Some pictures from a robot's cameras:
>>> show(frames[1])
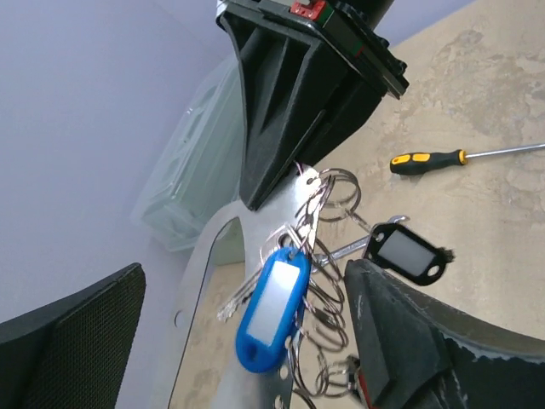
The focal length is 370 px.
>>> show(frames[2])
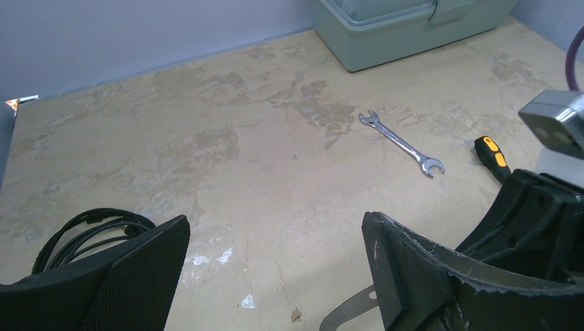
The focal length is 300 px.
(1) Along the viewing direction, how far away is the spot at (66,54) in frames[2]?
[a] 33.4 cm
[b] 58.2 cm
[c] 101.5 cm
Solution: b
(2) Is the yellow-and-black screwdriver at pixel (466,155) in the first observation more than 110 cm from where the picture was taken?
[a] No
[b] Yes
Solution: a
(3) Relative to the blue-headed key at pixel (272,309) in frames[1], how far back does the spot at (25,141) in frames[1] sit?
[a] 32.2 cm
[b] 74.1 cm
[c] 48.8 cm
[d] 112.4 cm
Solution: c
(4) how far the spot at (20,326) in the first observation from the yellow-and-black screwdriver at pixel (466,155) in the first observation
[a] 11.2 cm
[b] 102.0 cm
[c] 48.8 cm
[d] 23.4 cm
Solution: c
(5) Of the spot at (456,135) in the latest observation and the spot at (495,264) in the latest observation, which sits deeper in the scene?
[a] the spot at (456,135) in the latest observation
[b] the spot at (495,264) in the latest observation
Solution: a
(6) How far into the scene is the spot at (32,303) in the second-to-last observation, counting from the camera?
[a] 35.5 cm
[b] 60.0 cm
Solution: b
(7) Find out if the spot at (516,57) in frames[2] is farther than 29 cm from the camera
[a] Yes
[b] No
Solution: a
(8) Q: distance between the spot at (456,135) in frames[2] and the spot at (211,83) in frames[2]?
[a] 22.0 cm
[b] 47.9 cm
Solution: b
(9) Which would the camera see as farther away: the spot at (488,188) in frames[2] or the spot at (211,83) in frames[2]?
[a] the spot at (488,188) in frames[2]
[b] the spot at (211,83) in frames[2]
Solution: b
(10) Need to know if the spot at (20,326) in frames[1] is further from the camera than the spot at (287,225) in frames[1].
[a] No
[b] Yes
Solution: a
